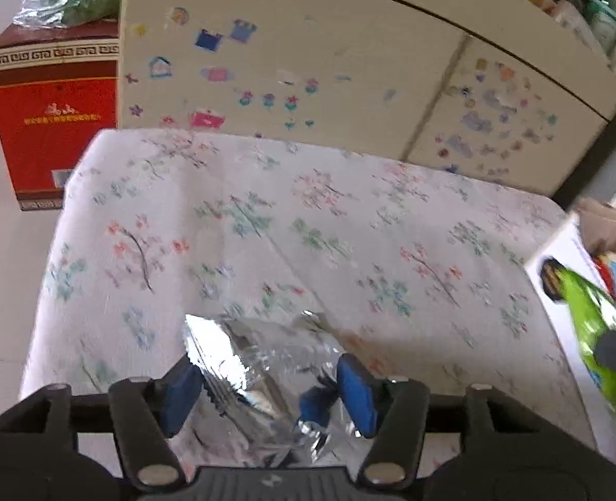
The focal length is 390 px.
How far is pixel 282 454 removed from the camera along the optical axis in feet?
0.383

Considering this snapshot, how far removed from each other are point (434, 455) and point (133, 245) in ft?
0.653

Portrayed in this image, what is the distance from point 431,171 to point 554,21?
208mm

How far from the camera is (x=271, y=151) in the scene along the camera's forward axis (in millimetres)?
310

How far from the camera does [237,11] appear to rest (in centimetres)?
22.7

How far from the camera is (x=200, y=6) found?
21.8cm

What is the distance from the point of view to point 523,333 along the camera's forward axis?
25.3cm

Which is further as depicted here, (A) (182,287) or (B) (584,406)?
(B) (584,406)

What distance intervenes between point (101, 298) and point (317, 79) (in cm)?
22.3

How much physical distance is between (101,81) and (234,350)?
1.412 ft

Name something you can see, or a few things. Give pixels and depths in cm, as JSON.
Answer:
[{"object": "silver packet", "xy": [261, 379], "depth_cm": 12.2}, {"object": "red box", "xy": [54, 126], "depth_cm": 41.3}]

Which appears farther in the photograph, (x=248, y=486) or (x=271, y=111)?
(x=271, y=111)

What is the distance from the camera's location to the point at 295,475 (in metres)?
0.058

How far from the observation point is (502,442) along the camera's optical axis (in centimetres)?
6.4

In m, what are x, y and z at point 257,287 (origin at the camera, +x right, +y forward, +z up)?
(-0.028, 0.210, -0.021)

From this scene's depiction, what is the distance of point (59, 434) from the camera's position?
0.061 m

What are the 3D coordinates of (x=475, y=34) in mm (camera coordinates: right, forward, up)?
(146, 265, 183)
